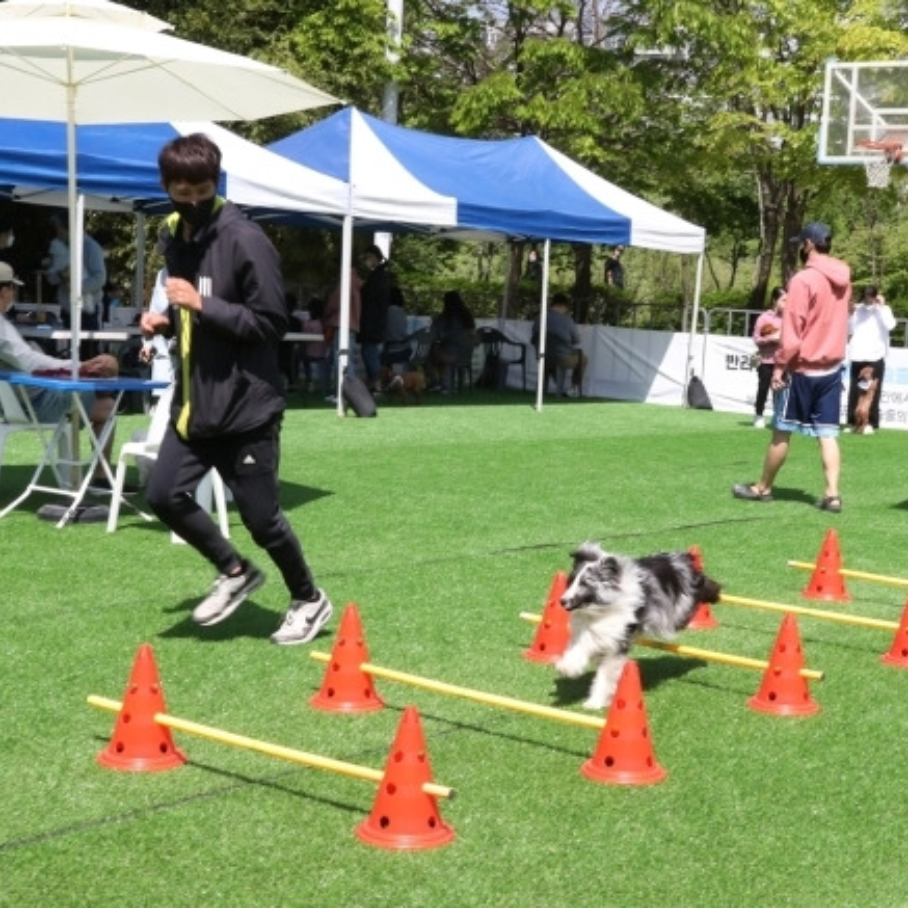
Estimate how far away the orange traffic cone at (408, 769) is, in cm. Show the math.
Endpoints: (416, 708), (363, 843)
Physical size ~ 37.5 cm
Size in the image = sqrt((416 - 363)**2 + (843 - 708)**2) = 145 px
Focal length ~ 1540 px
Depth = focal length * physical size / size in the image = 1540 * 37.5 / 145 = 398.3 cm
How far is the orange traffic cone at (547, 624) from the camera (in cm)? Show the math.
Endpoints: (564, 571), (538, 663)
Physical size ~ 37.3 cm
Size in the image = sqrt((564 - 538)**2 + (663 - 571)**2) = 96 px
Depth = focal length * physical size / size in the image = 1540 * 37.3 / 96 = 598.4 cm
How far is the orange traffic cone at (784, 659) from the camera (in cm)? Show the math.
Endpoints: (785, 614), (809, 715)
Physical size ~ 36.6 cm
Size in the image = sqrt((809 - 785)**2 + (715 - 614)**2) = 104 px
Depth = focal length * physical size / size in the image = 1540 * 36.6 / 104 = 542.0 cm
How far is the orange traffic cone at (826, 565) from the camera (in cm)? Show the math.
Endpoints: (827, 529), (841, 602)
Physical size ~ 36.5 cm
Size in the image = sqrt((841 - 827)**2 + (602 - 529)**2) = 74 px
Depth = focal length * physical size / size in the image = 1540 * 36.5 / 74 = 759.6 cm
